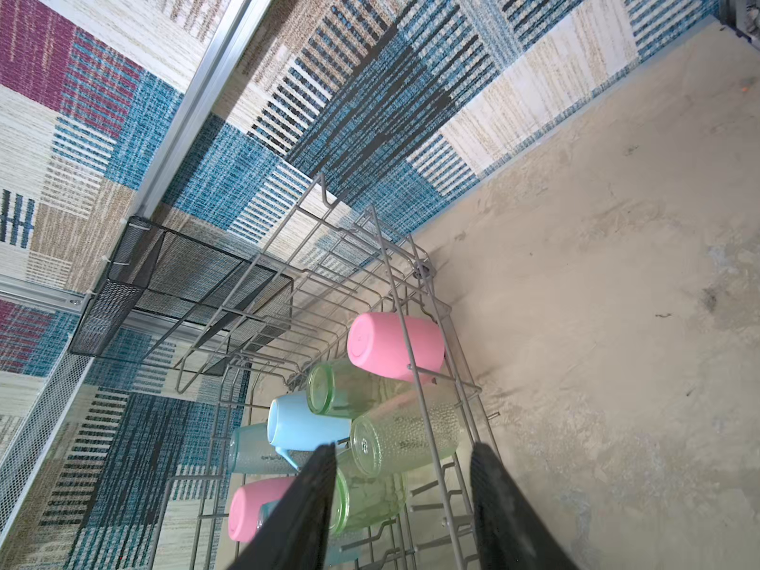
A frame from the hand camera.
end effector to the cup @ [377, 351] axial (cm): 22.3
the yellow-green dimpled plastic tumbler @ [390, 446] distance to camera (cm): 30.4
required lateral move for the cup @ [377, 351]: left
